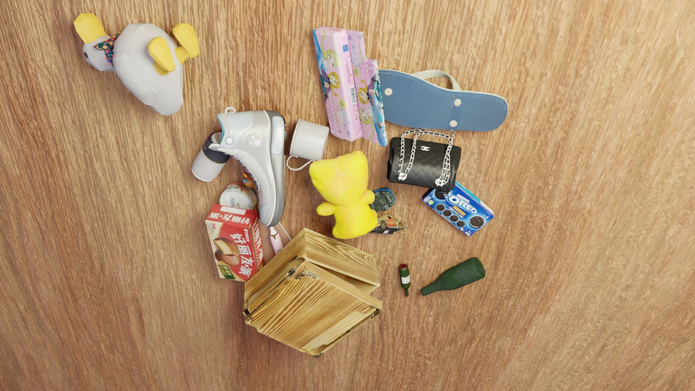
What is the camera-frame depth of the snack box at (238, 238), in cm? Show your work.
Edges: (234, 207), (234, 280)
Actual size across the view ≈ 18.5 cm
Apparent size = 280 - 207 = 73 px
Focal length ≈ 500 px
Distance = focal length × actual size / apparent size = 500 × 18.5 / 73 = 126.7 cm
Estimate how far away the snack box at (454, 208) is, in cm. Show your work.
Edges: (429, 189), (479, 229)
Actual size across the view ≈ 14.6 cm
Apparent size = √((479 - 429)² + (229 - 189)²) = 64 px
Distance = focal length × actual size / apparent size = 500 × 14.6 / 64 = 114.1 cm
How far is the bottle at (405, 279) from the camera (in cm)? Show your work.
Edges: (402, 263), (407, 295)
Actual size across the view ≈ 8.5 cm
Apparent size = √((407 - 402)² + (295 - 263)²) = 32 px
Distance = focal length × actual size / apparent size = 500 × 8.5 / 32 = 132.8 cm
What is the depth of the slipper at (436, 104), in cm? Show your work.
Edges: (382, 97), (507, 102)
Actual size across the view ≈ 25.1 cm
Apparent size = √((507 - 382)² + (102 - 97)²) = 125 px
Distance = focal length × actual size / apparent size = 500 × 25.1 / 125 = 100.4 cm
